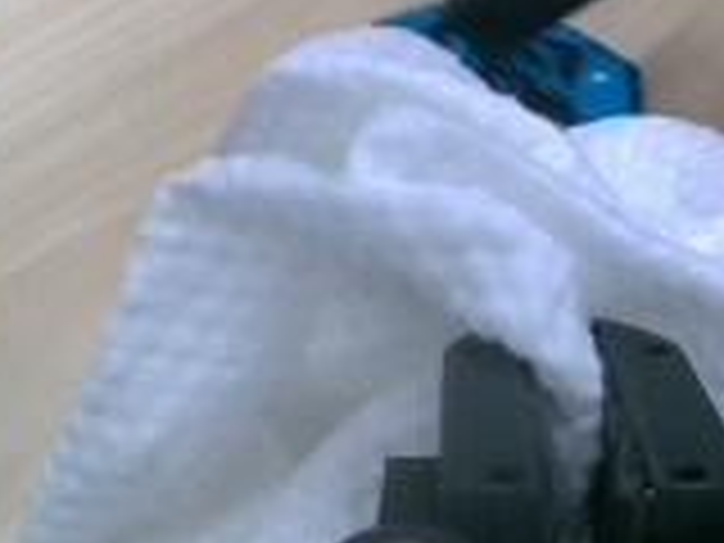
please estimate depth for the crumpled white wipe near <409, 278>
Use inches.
approximately 3.7 inches
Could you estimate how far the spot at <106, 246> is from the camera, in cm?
approximately 22.5 centimeters
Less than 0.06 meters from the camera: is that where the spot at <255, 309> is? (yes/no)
no
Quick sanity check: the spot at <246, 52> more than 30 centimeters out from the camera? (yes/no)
no
